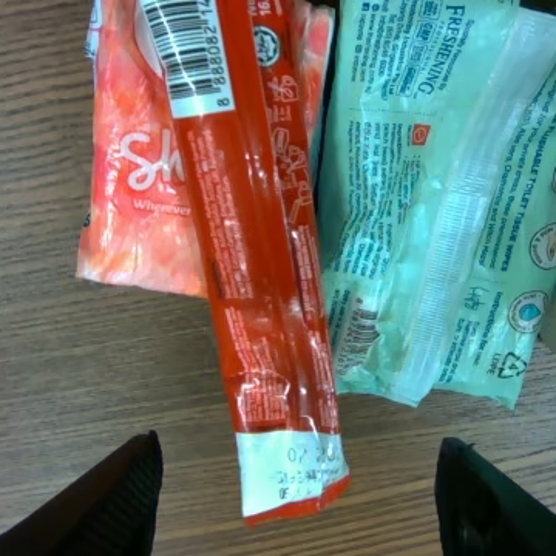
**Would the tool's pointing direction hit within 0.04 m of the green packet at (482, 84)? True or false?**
False.

